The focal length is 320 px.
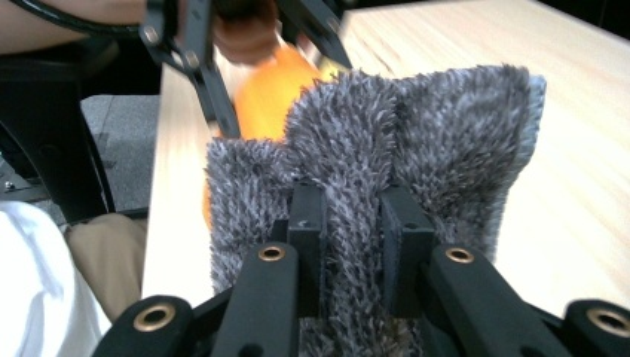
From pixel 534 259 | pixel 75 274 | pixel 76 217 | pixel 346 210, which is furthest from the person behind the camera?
pixel 76 217

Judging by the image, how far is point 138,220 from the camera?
35.0 cm

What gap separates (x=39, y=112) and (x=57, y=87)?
0.045m

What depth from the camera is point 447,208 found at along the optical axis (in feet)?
0.323

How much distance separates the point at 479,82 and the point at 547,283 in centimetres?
17.7

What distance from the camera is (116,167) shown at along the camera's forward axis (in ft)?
4.077

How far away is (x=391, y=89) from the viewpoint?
0.083m

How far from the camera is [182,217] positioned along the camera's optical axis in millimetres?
237

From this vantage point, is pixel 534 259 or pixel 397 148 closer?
pixel 397 148

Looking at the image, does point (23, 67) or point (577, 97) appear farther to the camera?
point (577, 97)

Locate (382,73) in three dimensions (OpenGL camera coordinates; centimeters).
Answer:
(8.0, 12.5, -37.9)

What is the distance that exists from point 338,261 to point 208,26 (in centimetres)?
13.5

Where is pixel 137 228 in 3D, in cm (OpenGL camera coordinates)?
(-18.2, -5.0, -33.0)

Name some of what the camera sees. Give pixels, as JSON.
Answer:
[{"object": "orange toy", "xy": [271, 92]}]

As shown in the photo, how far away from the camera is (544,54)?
41.3 centimetres

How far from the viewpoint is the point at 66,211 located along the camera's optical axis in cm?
49.1

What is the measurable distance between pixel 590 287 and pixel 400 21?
428 mm

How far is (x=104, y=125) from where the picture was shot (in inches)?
56.08
